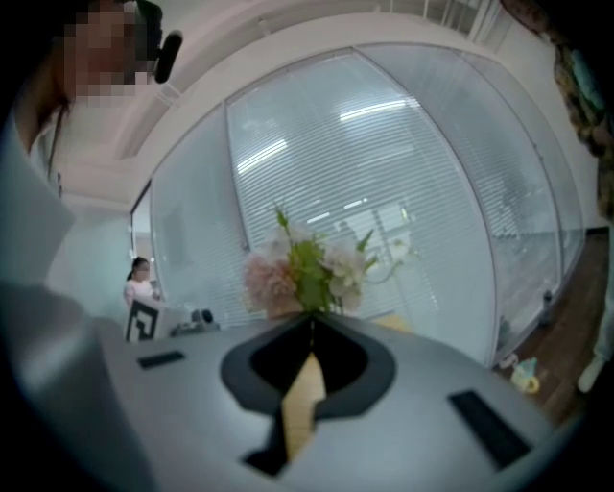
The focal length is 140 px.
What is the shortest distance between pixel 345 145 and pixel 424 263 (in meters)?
0.594

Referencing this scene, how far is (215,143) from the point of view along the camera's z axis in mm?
738

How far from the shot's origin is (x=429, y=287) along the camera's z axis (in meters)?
0.471

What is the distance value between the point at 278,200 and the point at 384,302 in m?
0.619

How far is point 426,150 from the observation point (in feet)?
1.530

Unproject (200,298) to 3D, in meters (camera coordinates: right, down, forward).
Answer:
(-0.665, 0.335, 0.727)

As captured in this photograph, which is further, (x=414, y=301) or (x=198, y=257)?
(x=198, y=257)

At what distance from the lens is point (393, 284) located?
509 millimetres

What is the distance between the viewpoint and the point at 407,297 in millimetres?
494

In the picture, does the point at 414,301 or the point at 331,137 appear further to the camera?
the point at 331,137

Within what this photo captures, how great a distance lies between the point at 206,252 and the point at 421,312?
43.11 inches

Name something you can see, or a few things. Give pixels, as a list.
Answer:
- bouquet [309, 269]

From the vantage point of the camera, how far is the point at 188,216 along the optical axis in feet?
2.513

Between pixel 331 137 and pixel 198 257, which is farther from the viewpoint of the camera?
pixel 198 257

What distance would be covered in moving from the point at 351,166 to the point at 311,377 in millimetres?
738

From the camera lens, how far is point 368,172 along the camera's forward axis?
535 millimetres

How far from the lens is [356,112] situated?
1.779 feet

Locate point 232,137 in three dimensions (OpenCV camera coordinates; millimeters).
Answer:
(-474, -643, 706)
